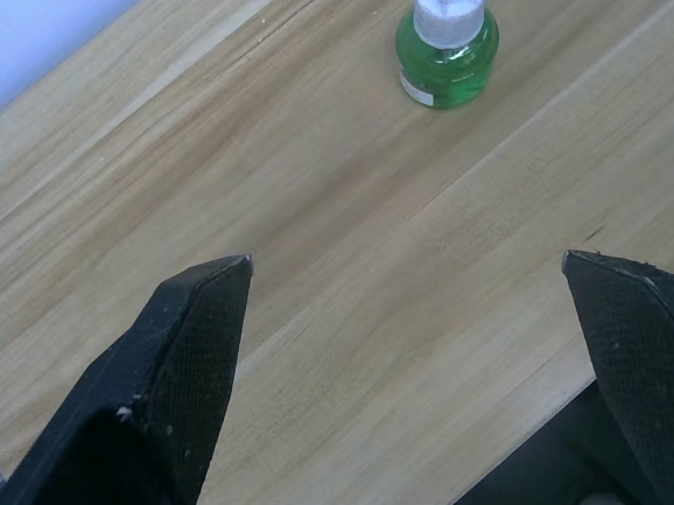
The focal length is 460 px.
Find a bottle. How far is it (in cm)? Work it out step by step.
Pixel: (447, 36)
Edge pixels: (398, 30), (497, 30)
Span in the image = 497 - 398 = 99 px
Real span: about 4.2 cm
Depth = focal length * real span / span in the image = 460 * 4.2 / 99 = 19.5 cm
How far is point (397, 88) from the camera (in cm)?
23.4
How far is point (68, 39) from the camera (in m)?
0.260
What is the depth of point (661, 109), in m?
0.214
